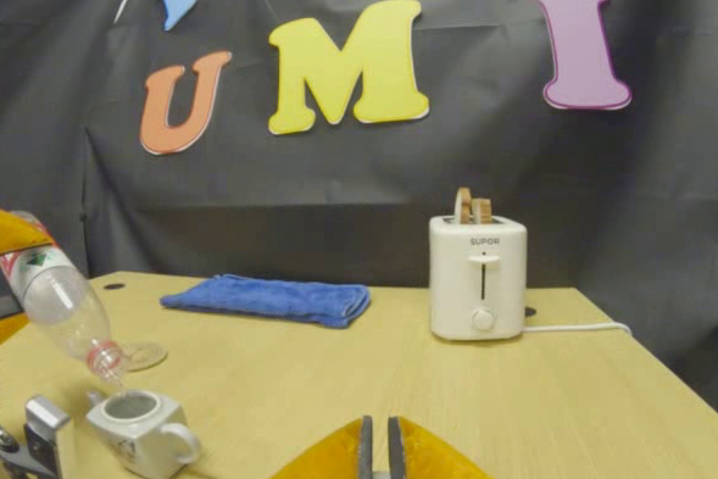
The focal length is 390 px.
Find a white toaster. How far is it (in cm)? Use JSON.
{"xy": [477, 249], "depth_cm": 43.5}
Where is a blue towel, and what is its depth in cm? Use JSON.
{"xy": [299, 300], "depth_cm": 59.8}
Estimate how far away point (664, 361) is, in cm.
53.2
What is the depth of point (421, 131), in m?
0.642
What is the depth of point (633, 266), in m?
0.555
